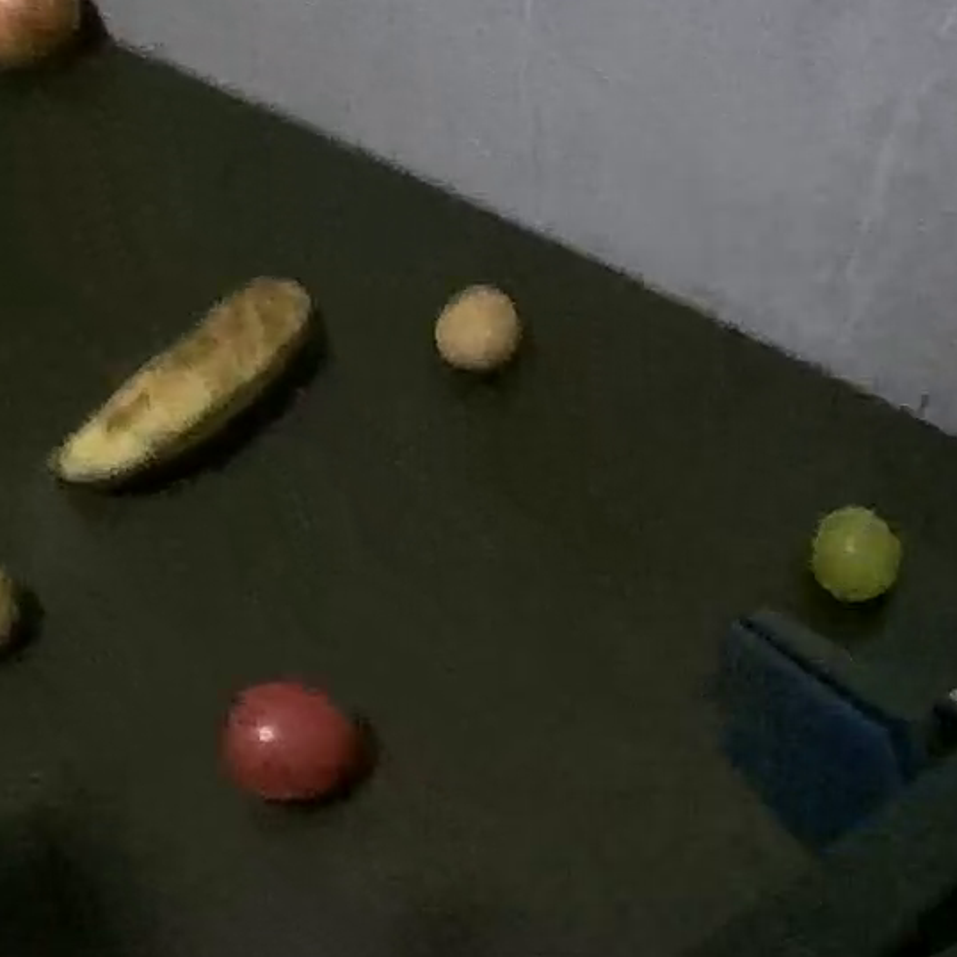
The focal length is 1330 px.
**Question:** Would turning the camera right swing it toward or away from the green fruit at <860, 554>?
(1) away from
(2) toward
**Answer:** 2

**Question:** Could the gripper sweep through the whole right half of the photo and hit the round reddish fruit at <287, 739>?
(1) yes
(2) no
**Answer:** 2

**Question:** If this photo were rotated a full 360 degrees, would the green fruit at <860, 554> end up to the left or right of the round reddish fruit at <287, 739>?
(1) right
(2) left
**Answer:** 1

